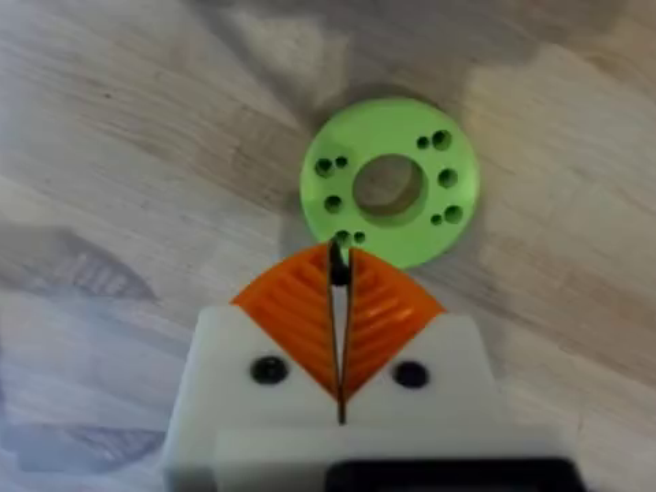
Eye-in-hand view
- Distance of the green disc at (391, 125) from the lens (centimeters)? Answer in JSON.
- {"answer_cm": 23.3}
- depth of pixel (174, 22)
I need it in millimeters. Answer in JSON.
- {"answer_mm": 233}
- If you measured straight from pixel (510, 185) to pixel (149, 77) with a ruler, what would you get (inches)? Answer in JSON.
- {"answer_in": 7.6}
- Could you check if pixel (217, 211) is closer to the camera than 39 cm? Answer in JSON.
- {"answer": true}
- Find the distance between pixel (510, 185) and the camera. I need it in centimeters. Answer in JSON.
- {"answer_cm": 26.6}
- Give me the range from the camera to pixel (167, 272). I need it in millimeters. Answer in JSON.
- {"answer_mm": 289}
